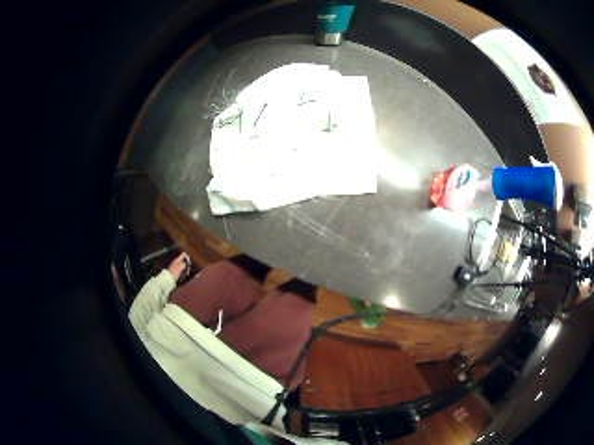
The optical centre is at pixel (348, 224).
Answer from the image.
| camera depth of point x=440, y=227 | 30 centimetres |
